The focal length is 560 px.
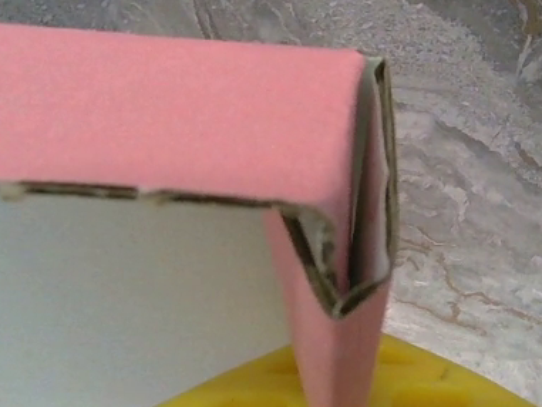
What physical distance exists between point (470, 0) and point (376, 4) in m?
0.050

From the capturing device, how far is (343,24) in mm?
293

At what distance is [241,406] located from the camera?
0.246 feet

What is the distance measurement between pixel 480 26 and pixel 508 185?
0.277 feet

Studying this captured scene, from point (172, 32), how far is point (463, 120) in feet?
0.560

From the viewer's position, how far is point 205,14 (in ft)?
1.031

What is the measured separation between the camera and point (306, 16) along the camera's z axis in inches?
11.75

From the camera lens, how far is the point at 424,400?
2.86 inches

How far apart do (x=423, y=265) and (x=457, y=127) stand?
73 millimetres

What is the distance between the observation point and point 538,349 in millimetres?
264

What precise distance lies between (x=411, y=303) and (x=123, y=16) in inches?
9.07

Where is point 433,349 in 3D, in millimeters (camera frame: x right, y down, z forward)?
(82, 73, 278)

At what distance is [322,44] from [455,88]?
7.6 centimetres

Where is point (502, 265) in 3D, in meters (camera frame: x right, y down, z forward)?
(0.115, 0.031, 0.269)

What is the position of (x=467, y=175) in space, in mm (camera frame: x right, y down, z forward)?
(100, -14, 275)

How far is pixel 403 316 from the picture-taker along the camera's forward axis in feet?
0.926

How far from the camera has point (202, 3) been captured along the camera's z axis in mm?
315

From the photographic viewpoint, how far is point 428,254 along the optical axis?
10.99 inches
